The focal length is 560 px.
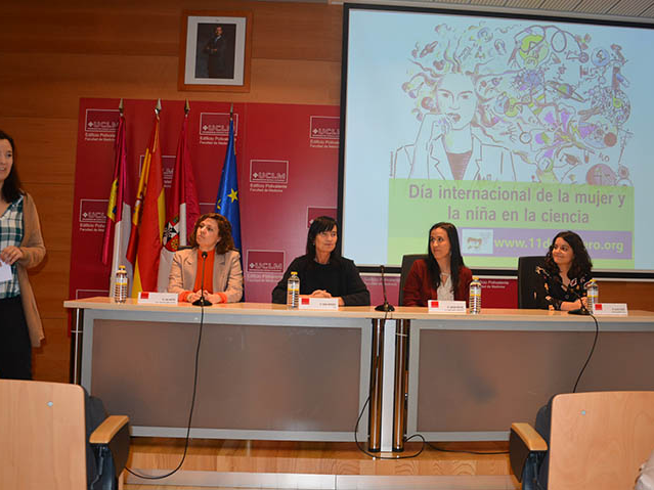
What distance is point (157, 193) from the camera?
444 centimetres

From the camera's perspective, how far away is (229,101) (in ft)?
15.2

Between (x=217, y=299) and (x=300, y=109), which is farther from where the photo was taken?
(x=300, y=109)

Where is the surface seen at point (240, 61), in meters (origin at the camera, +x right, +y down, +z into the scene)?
(-0.71, -1.50, 4.61)

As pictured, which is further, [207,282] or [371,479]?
[207,282]

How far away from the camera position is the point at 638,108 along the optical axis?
4463 millimetres

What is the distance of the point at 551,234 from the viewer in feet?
14.6

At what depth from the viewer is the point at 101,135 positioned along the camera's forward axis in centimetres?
466

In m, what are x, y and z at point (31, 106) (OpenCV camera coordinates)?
(-2.39, -1.12, 4.71)

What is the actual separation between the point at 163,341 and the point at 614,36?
4.24 metres

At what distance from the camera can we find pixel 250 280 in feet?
15.2

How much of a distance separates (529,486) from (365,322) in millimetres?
1246

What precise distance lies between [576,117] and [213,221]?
3083 millimetres

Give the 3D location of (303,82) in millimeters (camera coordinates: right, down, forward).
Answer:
(-190, -1341, 4616)

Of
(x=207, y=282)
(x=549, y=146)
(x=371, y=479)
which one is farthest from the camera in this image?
(x=549, y=146)

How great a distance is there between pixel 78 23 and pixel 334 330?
3.58 meters

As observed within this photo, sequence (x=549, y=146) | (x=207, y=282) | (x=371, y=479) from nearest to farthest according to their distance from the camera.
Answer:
(x=371, y=479)
(x=207, y=282)
(x=549, y=146)

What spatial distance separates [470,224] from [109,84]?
3162mm

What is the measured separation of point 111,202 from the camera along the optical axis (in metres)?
4.46

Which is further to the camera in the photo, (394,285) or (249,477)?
(394,285)

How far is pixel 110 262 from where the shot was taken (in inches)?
175

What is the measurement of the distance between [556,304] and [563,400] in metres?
1.90

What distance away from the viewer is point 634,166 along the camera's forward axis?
14.6 ft
